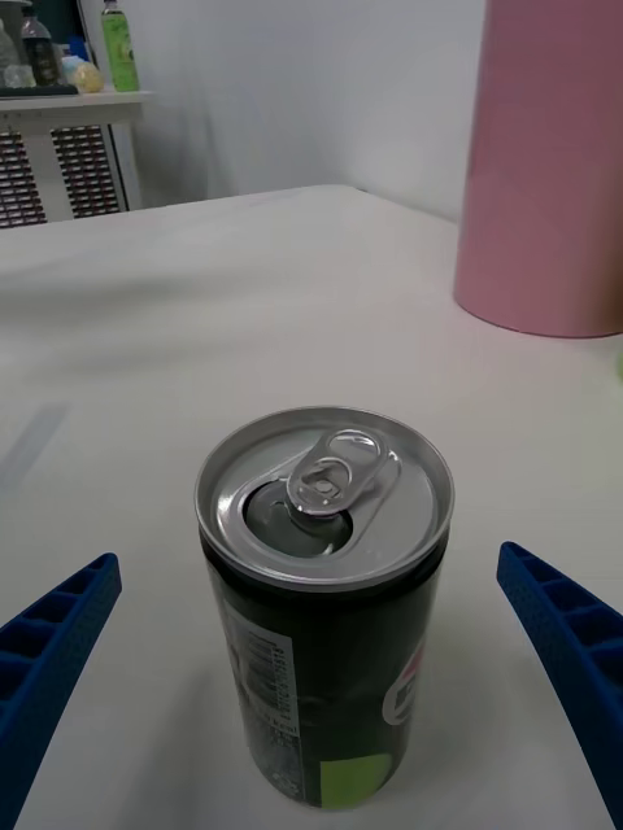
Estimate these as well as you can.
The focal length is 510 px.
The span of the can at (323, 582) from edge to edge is 2 inches.
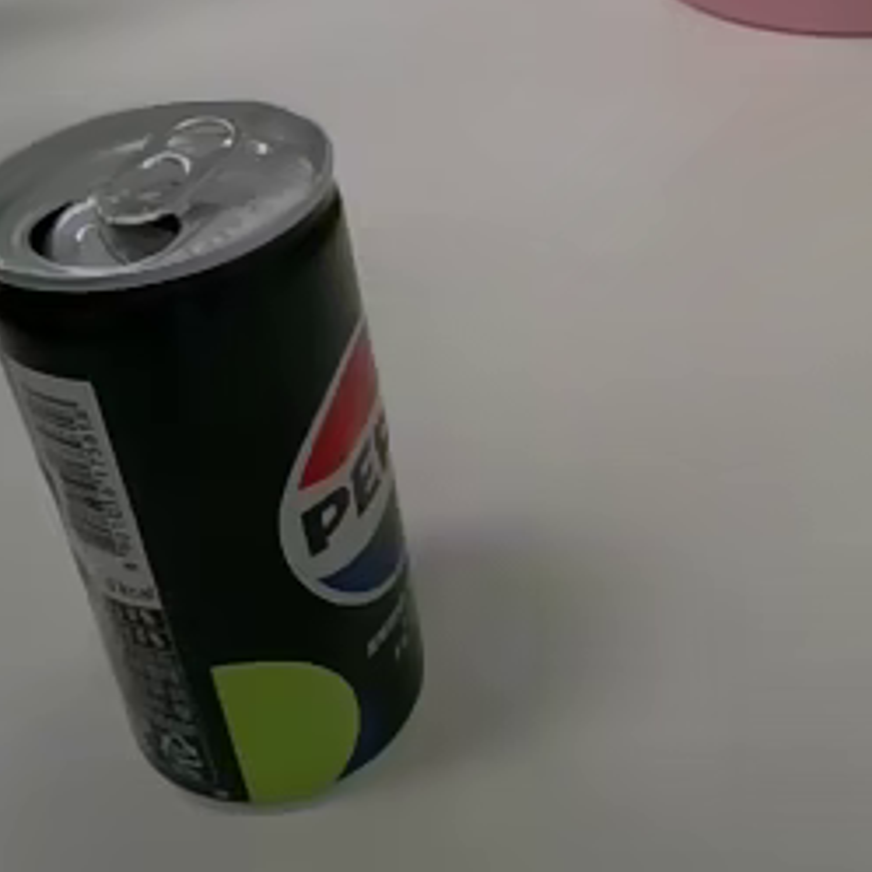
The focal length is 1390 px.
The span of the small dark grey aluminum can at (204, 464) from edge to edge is 2 inches.
